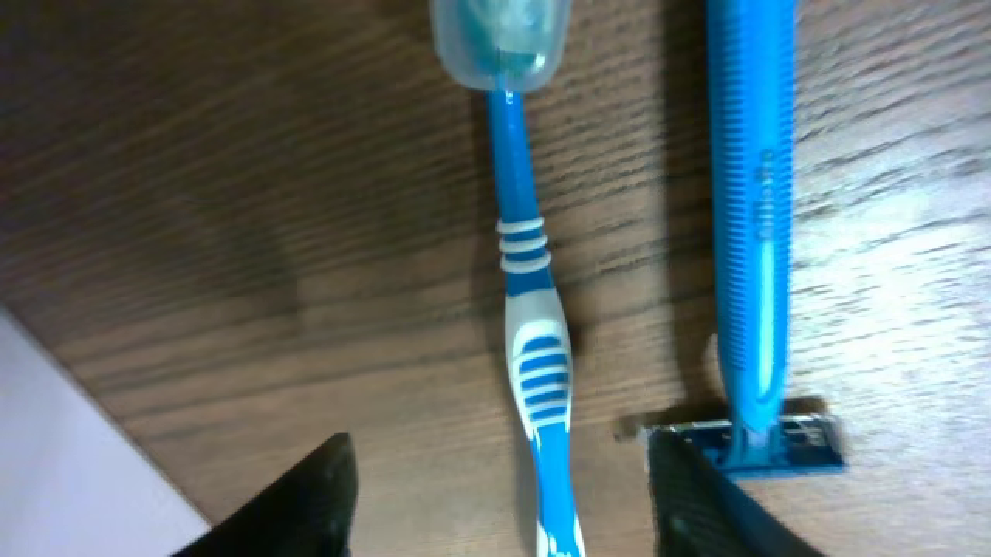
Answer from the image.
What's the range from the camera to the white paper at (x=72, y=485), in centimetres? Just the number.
12.9
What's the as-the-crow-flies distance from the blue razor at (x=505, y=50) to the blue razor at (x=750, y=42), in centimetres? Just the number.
3.6
